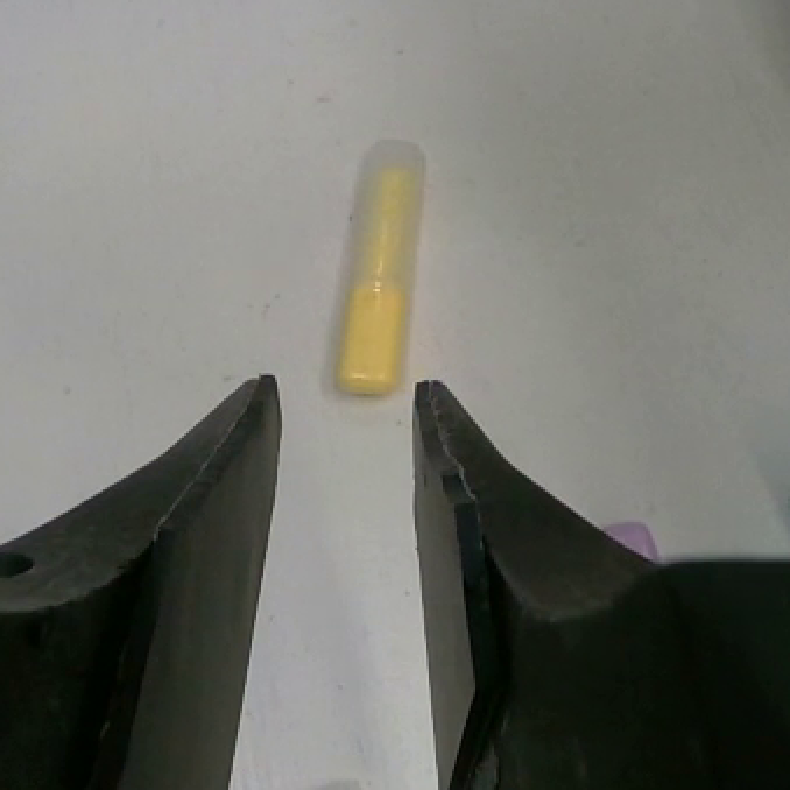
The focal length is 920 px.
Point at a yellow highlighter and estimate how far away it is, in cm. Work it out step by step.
Pixel: (390, 201)
Endpoints: (353, 265), (413, 272)
Apparent size = √((413 - 353)² + (272 - 265)²) = 60 px
True size ≈ 2.5 cm
Depth = focal length × true size / apparent size = 920 × 2.5 / 60 = 38.3 cm
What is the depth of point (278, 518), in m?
0.345
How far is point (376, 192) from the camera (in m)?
0.395
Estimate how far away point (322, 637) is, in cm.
32.5
